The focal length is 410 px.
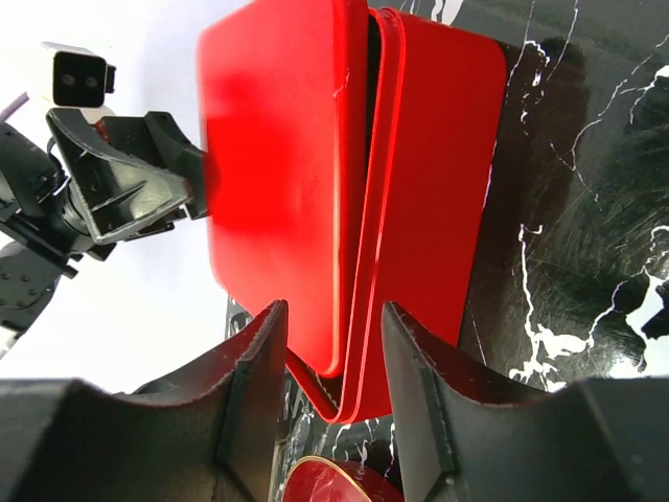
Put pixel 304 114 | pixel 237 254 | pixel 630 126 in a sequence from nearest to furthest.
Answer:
1. pixel 630 126
2. pixel 304 114
3. pixel 237 254

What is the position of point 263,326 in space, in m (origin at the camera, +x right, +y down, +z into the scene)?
(-0.021, 0.020, 0.113)

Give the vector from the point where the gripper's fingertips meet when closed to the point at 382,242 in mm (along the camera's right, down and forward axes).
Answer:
(19, -25, 12)

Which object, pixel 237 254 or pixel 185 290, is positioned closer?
pixel 237 254

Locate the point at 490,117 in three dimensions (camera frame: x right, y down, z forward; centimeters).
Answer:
(6.3, -5.7, 16.8)

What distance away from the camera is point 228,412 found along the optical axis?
2.61 inches

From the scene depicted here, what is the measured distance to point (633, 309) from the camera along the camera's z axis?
0.422 ft

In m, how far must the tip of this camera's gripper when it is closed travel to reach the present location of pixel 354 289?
0.019

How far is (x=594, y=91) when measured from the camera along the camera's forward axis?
138mm

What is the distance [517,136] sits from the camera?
16.6 centimetres

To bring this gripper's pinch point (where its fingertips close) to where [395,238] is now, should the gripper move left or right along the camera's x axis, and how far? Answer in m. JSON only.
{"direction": "right", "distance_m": 0.024}

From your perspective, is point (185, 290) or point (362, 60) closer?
point (362, 60)

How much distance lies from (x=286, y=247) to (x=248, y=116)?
83 millimetres

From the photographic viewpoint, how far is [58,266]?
1.171 ft

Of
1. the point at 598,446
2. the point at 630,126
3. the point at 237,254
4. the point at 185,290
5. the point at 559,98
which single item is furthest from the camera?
the point at 185,290

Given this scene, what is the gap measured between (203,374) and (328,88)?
0.123 metres

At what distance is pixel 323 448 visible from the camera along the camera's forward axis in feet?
1.134

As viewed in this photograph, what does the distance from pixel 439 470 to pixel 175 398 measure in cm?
4.2

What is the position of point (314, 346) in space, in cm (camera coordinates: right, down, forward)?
(-1.2, 4.4, 19.9)

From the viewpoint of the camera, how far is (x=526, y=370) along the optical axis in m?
0.165

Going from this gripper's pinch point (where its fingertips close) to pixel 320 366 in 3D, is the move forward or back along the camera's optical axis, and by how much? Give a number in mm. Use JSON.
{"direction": "forward", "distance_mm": 45}

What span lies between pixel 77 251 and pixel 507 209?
1.229ft

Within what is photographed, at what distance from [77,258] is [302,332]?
310 mm

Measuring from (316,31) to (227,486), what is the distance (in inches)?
6.28

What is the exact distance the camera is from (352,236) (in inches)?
6.63

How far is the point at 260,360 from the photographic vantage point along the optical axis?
0.092 m
